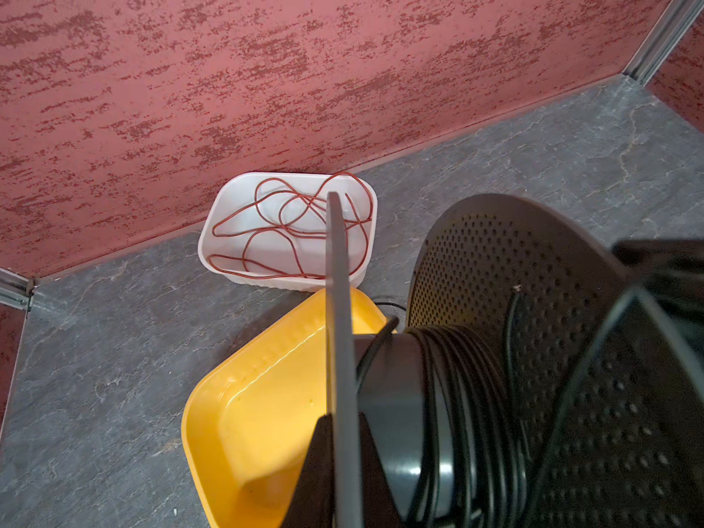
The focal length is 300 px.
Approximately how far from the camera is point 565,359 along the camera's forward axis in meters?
0.088

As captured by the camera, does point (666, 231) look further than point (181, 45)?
Yes

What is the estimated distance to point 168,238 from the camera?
1.636 ft

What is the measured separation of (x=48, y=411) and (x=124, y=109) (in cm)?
39.5

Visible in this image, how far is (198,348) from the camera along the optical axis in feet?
1.355

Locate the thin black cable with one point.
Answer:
(469, 412)

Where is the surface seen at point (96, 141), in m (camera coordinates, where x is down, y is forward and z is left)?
(-0.146, 0.364, 0.327)

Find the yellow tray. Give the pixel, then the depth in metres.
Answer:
(250, 412), 0.367 metres

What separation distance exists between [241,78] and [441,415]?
40.6 cm

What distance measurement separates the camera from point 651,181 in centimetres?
46.0

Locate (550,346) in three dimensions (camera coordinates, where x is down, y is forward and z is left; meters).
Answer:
(0.024, 0.094, -0.061)

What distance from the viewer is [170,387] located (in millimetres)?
392

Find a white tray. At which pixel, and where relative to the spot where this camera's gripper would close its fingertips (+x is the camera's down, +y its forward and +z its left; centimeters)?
[214,229], offset (-9.8, 33.8, 20.0)

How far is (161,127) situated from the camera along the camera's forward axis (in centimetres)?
37.7

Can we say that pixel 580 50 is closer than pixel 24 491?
No

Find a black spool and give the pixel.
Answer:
(397,388)

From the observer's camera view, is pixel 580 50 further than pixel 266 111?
Yes

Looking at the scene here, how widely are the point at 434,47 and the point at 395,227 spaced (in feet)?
0.783

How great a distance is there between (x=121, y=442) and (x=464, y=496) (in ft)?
1.479

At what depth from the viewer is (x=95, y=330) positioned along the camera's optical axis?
1.442 ft

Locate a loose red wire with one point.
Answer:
[287,214]

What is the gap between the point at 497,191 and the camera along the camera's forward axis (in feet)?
1.572
